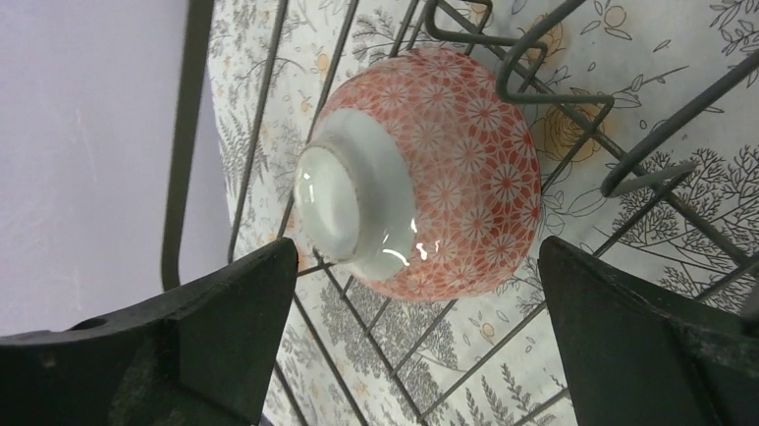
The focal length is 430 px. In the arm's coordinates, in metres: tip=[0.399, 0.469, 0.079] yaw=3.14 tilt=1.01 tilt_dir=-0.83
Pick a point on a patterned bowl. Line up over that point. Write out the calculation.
Patterned bowl: pixel (417, 178)
Going straight down, the gripper lands at: (420, 246)
Error right in the picture ~ 0.000 m
Error up in the picture ~ 0.025 m
Picture right, in the arm's axes = (cos(yaw), sin(yaw)) = (cos(3.14), sin(3.14)) = (-1.000, 0.002)
Picture up, in the arm's axes = (-sin(yaw), cos(yaw)) = (-0.002, -1.000)
Move = error right * picture right + error up * picture up = 0.000 * (-1.000, 0.002) + 0.025 * (-0.002, -1.000) = (0.000, -0.025) m
New position = tip + move = (0.399, 0.469) + (0.000, -0.025) = (0.399, 0.444) m
Distance to move = sqrt(0.000**2 + (-0.025)**2) = 0.025 m
Lined up before moving (within 0.02 m)? 0.025 >= 0.02, so no
